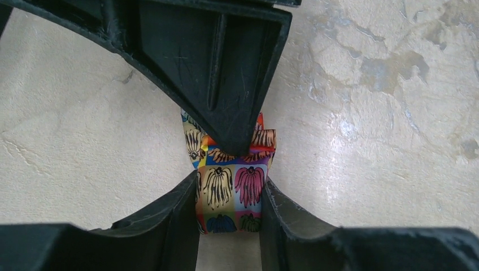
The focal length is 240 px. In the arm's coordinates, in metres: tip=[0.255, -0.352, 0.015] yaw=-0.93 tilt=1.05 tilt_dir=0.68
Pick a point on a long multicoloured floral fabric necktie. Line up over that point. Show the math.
Long multicoloured floral fabric necktie: at (231, 175)
Spot straight below the gripper: (230, 176)
Error right in the picture ≈ 0.002 m
Error up in the picture ≈ 0.000 m
Picture right, in the arm's axes = (cos(yaw), sin(yaw)) = (cos(-0.93), sin(-0.93)) = (0.598, -0.802)
Picture up, in the arm's axes = (-sin(yaw), cos(yaw)) = (0.802, 0.598)
Move = error right × picture right + error up × picture up = 0.002 × (0.598, -0.802) + 0.000 × (0.802, 0.598) = (0.001, -0.002) m
New position = tip + move = (0.255, -0.352) + (0.001, -0.002) = (0.256, -0.354) m
Distance to move = √(0.001² + (-0.002)²) = 0.002 m
Lined up already (within 0.02 m)? 0.002 < 0.02, so yes
